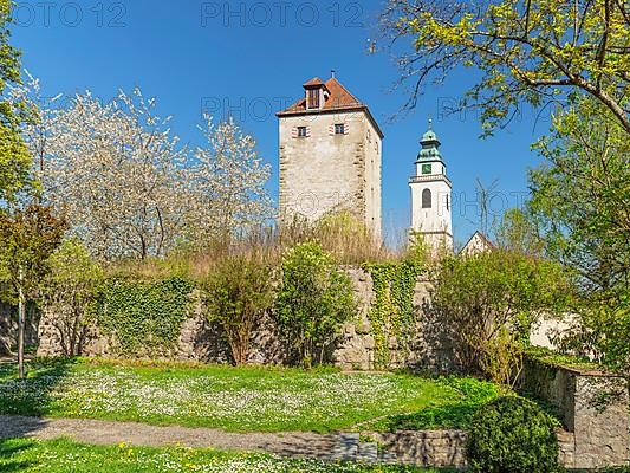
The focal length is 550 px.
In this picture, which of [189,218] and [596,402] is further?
[189,218]

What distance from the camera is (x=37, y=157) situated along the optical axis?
24852mm

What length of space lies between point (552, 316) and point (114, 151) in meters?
20.3

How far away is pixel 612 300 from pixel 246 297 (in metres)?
10.8

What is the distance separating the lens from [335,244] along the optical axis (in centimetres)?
1672

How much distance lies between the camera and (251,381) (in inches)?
501

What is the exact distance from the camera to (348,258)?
53.3ft

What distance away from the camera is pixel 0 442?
7.27m

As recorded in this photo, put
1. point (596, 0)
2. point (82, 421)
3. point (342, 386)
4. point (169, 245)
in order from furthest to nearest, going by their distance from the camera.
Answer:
point (169, 245)
point (342, 386)
point (82, 421)
point (596, 0)

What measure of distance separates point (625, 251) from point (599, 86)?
1998 millimetres

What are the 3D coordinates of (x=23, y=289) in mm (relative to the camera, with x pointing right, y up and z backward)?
(-6820, -1229, -12936)

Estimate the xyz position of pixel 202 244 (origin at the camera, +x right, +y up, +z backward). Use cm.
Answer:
(-436, -30, -2148)

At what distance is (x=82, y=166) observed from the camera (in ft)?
80.9

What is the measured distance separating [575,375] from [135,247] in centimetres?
2141

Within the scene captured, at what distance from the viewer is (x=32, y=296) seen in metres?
13.7

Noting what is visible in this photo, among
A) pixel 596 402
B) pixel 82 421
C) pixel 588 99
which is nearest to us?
pixel 588 99

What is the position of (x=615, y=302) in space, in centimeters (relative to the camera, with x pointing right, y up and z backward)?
(306, -67, -562)

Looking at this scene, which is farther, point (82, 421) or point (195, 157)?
point (195, 157)

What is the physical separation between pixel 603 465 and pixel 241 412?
220 inches

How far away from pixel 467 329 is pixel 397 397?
3.83 meters

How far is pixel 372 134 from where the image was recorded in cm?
3561

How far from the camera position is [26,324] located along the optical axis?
2130 cm

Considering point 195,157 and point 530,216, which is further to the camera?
point 195,157
